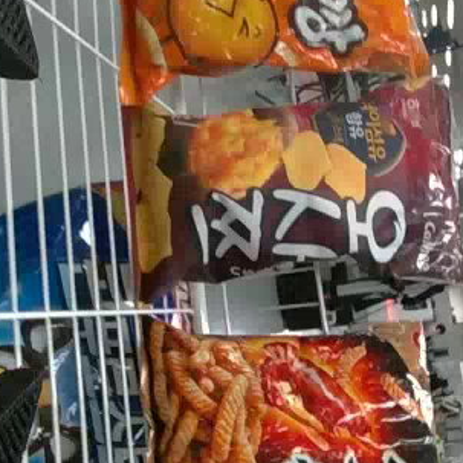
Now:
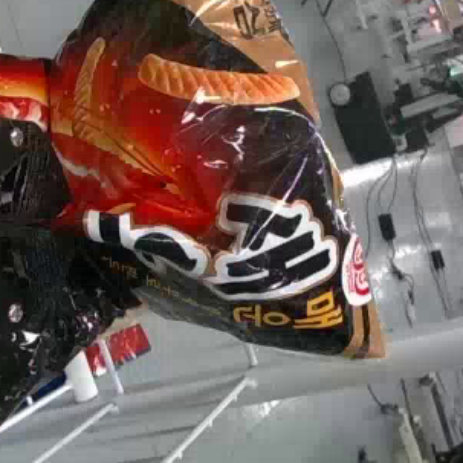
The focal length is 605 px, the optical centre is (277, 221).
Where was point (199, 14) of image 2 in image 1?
[405, 356]
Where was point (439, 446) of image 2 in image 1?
out of view
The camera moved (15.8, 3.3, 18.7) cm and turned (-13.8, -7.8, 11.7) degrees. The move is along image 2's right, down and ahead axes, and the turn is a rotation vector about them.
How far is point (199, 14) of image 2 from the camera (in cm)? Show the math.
Same point in image 1: (405, 356)
Lens distortion: small
Corrected for the turn = (405, 356) rotated by (13.8, 7.8, -11.7) degrees = (501, 174)
Shift in x = 501 − 199 = 302 px
Pixels from centre = 501 − 277 = 224 px
Depth = (focal length × move right − pixels from centre × move ahead) / shift = (605 × 15.8 − 224 × 18.7) / 302 = (9559 − 4188.8) / 302 = 5370.2 / 302 = 17.8 cm
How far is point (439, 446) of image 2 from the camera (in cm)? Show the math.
Same point in image 1: out of view, so can't triangulate
Depth ≈ 400.4 cm
